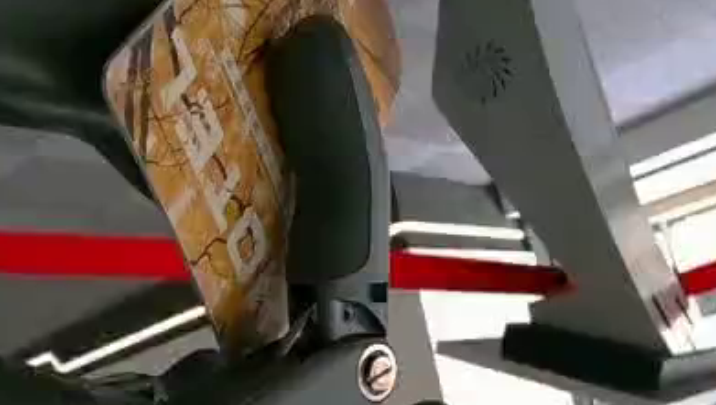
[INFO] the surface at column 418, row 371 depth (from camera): 10.5 feet
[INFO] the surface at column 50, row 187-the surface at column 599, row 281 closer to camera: the surface at column 599, row 281
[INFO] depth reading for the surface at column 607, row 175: 4.0 feet
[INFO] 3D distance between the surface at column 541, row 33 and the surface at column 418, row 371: 7.2 feet
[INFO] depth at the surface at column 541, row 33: 4.0 feet
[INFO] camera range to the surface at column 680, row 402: 3.1 feet
